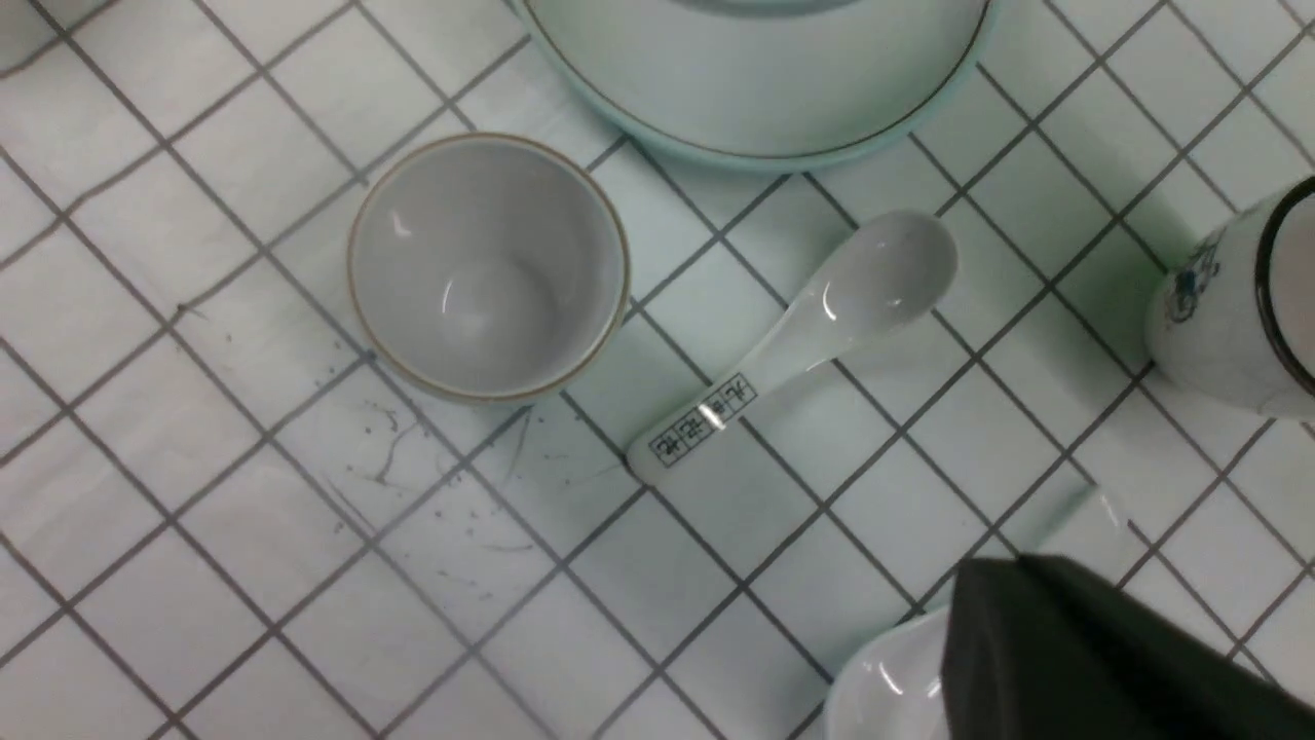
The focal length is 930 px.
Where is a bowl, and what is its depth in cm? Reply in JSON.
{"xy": [486, 248], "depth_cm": 31.3}
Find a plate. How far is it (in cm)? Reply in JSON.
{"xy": [764, 94], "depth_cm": 34.1}
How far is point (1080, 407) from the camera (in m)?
0.35
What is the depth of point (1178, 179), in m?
0.37
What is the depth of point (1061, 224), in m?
0.36
